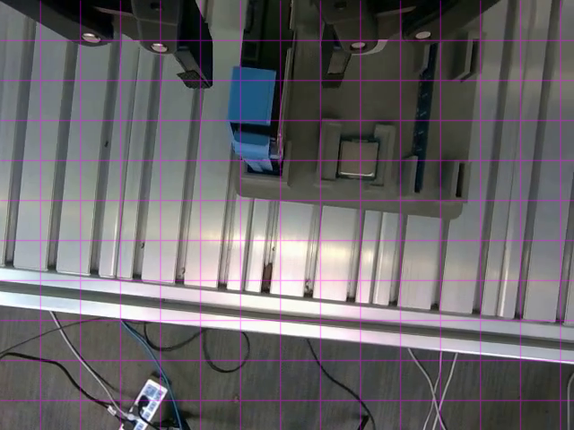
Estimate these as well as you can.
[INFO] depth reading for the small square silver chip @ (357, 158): 0.309 metres
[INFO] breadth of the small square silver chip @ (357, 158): 0.033 metres
